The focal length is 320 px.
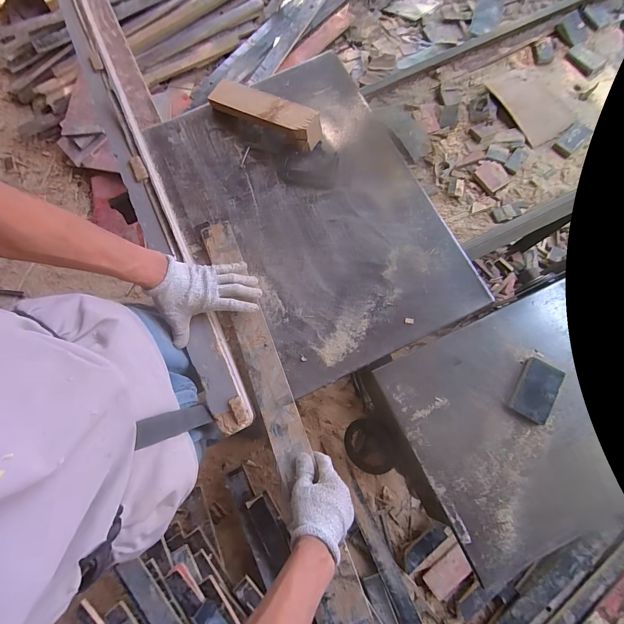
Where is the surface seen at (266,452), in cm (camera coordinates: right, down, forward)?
(-18.6, 56.9, 127.9)

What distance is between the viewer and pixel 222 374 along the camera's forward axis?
56.5 cm

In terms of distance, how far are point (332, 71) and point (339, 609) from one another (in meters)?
1.065

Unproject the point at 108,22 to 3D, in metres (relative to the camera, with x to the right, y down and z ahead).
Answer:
(-0.584, -0.830, 0.907)

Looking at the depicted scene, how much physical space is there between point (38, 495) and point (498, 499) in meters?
0.622

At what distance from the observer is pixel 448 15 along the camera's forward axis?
159.5 cm

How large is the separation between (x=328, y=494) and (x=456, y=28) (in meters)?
2.179

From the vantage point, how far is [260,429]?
125.1 centimetres

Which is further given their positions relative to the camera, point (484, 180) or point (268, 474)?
point (268, 474)

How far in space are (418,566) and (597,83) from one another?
1.516m

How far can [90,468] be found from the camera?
0.284 m

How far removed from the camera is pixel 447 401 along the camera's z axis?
0.578m

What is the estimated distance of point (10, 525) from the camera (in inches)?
7.91

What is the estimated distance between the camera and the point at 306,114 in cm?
68.9

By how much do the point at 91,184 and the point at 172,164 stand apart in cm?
127.2

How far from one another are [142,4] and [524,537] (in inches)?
110.53

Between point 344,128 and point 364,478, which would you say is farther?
point 364,478

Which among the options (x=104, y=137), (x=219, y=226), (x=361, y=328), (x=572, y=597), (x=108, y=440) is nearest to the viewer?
(x=108, y=440)

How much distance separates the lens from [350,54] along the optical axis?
165.4 cm

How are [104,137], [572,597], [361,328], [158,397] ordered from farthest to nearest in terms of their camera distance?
[104,137]
[572,597]
[361,328]
[158,397]

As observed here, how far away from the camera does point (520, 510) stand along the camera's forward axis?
1.727 ft

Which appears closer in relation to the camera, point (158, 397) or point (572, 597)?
point (158, 397)

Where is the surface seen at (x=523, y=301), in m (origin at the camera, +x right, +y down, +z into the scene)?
(0.405, -0.020, 0.607)
